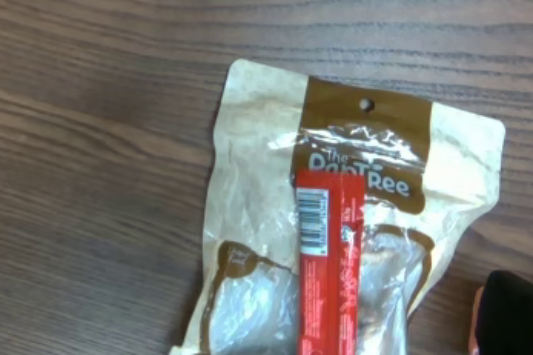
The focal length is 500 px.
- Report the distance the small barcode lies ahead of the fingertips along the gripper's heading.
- 136 millimeters
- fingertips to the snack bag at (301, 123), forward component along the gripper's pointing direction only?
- 167 millimeters
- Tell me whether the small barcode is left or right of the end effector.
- Right
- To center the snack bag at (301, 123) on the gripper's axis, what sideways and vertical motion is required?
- 51 millimeters to the right; 45 millimeters down
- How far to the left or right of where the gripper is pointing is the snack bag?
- 51 millimeters to the right
